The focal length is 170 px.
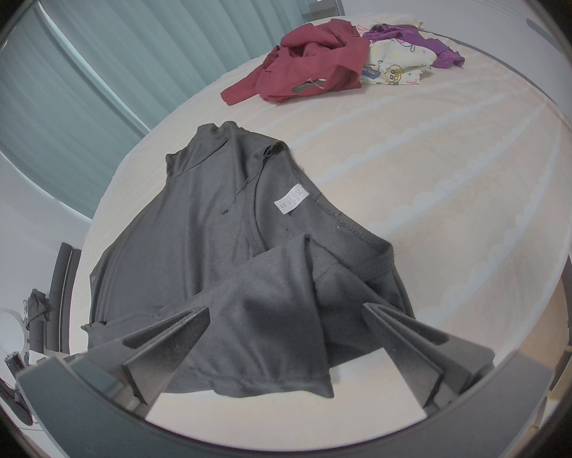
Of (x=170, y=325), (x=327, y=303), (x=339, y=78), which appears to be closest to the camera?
(x=170, y=325)

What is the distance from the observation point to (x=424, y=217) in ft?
0.383

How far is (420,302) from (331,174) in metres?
0.140

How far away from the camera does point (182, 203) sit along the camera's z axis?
235 millimetres

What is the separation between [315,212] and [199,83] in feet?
5.198

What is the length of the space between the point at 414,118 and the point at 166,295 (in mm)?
389

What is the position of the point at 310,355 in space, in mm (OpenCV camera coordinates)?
(17, 86, 97)

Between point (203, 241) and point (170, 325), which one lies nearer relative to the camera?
point (170, 325)

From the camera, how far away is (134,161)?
2.083ft

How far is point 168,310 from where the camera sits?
0.156m

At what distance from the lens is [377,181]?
0.146 m

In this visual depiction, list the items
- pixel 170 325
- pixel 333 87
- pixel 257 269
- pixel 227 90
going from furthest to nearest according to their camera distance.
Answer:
1. pixel 227 90
2. pixel 333 87
3. pixel 257 269
4. pixel 170 325

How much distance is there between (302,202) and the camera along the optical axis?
15.7 centimetres

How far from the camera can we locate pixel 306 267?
0.394 ft

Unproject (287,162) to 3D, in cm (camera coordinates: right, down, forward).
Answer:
(0.3, -7.8, 18.7)

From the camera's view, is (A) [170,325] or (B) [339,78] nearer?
(A) [170,325]

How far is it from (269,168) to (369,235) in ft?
0.442

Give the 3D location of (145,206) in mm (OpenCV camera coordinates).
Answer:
(-301, -46, 288)

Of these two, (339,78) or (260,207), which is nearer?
(260,207)

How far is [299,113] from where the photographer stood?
0.773ft

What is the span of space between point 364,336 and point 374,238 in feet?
0.238

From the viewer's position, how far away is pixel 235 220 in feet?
0.591

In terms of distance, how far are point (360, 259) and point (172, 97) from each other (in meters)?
1.701
